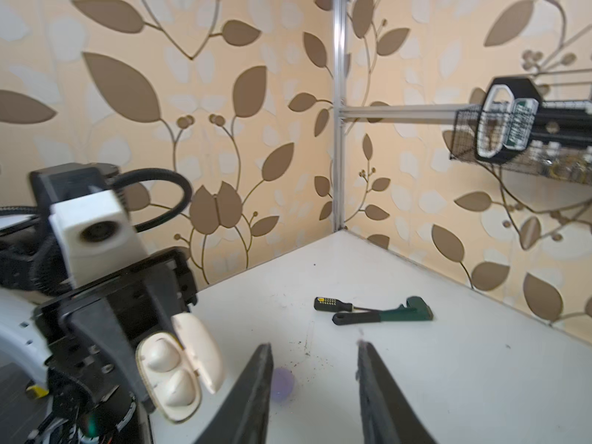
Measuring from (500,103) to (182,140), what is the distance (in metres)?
0.675

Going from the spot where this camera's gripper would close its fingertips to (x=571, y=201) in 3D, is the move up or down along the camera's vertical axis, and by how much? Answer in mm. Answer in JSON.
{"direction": "up", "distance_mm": 85}

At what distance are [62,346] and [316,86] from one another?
840 millimetres

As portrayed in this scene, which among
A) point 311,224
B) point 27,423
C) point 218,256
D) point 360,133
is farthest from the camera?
point 311,224

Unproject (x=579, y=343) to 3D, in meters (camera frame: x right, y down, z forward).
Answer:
(0.570, 0.230, 0.462)

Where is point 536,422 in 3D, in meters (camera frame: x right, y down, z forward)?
(0.366, 0.286, 0.359)

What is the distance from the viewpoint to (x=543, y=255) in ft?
1.668

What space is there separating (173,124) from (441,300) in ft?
2.548

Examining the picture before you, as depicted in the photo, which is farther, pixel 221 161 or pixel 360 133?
pixel 360 133

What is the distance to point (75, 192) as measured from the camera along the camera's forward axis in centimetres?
16.3

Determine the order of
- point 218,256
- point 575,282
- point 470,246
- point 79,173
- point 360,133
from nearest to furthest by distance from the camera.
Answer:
point 79,173 < point 575,282 < point 470,246 < point 218,256 < point 360,133

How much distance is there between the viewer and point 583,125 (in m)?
0.316

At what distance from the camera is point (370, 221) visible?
905 mm

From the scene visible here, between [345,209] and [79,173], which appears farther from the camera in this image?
[345,209]

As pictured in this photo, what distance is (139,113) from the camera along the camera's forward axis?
0.580 m

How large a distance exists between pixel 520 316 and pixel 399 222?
14.72 inches

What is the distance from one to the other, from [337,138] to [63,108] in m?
0.731

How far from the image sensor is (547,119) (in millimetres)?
346

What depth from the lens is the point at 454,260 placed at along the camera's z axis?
677 millimetres

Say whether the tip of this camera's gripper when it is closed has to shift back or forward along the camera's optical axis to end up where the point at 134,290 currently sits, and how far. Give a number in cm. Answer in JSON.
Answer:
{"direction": "forward", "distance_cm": 11.3}

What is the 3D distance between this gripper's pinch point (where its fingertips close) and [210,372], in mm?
94

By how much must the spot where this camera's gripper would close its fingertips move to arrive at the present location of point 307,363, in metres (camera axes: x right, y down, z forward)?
(0.019, 0.206, 0.389)

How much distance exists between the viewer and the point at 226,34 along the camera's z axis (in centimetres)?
63.0

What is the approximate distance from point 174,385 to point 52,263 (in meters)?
0.134

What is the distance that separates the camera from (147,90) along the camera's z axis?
577 millimetres

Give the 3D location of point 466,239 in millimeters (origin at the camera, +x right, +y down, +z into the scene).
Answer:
(459, 44, 636)
